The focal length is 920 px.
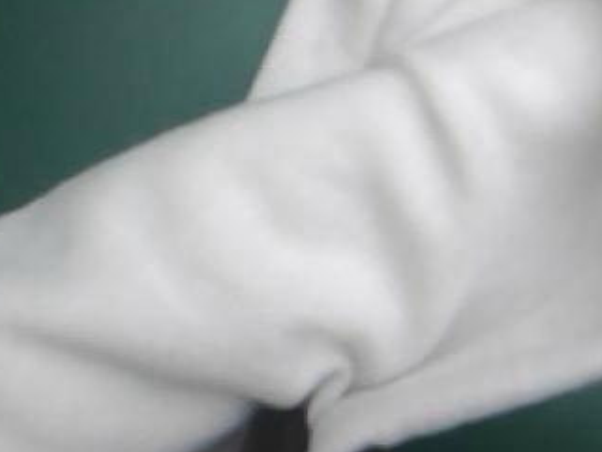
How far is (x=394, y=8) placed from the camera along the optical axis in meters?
0.12

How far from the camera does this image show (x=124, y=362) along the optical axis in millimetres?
115

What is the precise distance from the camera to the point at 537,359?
0.385 ft

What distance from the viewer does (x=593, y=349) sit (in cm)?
11.7

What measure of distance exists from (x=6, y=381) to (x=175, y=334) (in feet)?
0.07

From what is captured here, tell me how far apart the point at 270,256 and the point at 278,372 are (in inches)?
0.58

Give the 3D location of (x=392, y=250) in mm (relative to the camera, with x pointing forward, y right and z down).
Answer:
(117, 12, 3)

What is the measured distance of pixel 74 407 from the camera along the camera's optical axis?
11.6 centimetres

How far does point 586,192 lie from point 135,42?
0.06 m

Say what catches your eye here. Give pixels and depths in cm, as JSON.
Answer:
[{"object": "T-shirt", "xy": [267, 280], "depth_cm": 11.5}]

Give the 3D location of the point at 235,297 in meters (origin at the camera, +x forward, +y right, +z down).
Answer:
(0.114, -0.008, 0.009)

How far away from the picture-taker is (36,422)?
11.6cm

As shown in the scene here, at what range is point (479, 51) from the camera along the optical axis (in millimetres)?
117

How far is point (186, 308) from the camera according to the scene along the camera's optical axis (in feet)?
0.37
